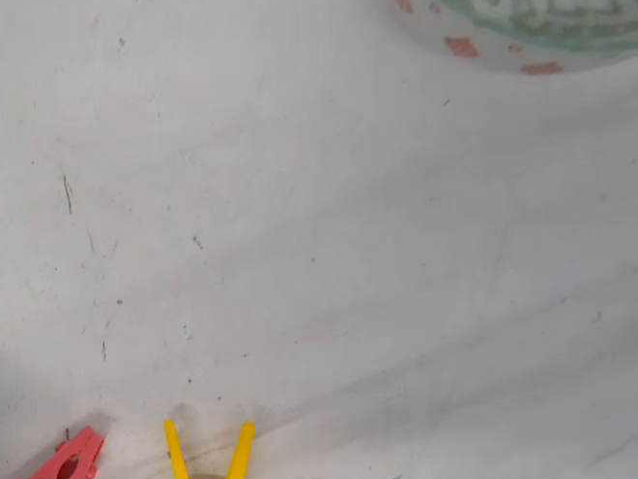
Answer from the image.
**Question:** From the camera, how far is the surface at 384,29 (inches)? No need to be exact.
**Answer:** I'd say 11 in.

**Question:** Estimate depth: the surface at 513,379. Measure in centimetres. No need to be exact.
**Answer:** Depth: 25 cm.

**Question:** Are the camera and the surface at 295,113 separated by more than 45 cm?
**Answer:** no

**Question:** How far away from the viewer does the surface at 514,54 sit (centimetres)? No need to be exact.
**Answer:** Its depth is about 23 cm.

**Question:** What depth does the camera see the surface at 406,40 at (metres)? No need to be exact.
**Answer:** 0.28 m, roughly.

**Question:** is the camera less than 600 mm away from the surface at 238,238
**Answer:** yes

